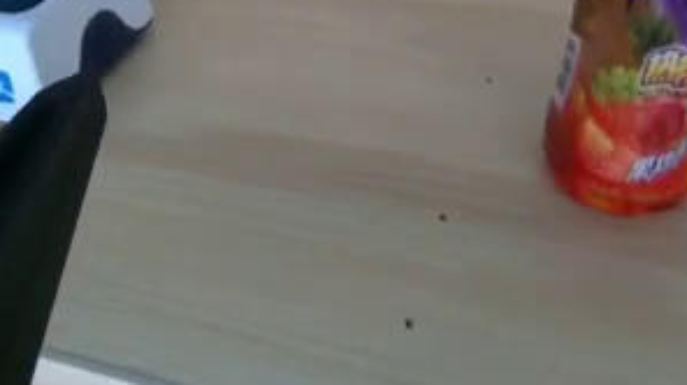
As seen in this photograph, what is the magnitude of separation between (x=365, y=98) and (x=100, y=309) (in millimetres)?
151

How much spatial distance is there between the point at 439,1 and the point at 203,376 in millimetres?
258

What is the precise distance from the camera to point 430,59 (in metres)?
0.37

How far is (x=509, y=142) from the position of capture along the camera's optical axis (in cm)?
32.1

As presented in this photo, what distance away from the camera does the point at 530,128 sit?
32.7cm

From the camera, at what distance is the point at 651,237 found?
27.5 centimetres

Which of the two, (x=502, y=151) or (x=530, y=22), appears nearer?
(x=502, y=151)

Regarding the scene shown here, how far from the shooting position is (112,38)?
1.281ft

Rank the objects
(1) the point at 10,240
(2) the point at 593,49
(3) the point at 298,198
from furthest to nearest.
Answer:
(3) the point at 298,198 → (2) the point at 593,49 → (1) the point at 10,240

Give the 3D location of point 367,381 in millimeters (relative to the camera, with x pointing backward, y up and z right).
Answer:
(-241, -58, 8)

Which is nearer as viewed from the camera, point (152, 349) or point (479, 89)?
point (152, 349)

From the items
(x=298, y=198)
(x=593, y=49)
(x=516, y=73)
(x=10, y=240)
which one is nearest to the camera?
(x=10, y=240)

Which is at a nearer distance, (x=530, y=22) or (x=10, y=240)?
(x=10, y=240)

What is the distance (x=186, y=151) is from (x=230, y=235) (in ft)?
0.19

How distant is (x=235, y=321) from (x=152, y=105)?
0.14 m

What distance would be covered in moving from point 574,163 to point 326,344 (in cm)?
11.2

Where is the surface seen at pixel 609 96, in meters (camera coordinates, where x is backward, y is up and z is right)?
(-0.250, 0.032, 0.089)

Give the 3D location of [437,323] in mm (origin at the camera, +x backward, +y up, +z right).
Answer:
(-254, -43, 31)

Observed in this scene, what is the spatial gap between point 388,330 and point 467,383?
0.03 metres

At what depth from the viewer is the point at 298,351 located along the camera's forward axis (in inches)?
9.86

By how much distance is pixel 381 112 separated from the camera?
0.34 meters

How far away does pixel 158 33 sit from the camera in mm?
412

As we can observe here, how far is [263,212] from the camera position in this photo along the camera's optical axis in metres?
0.30
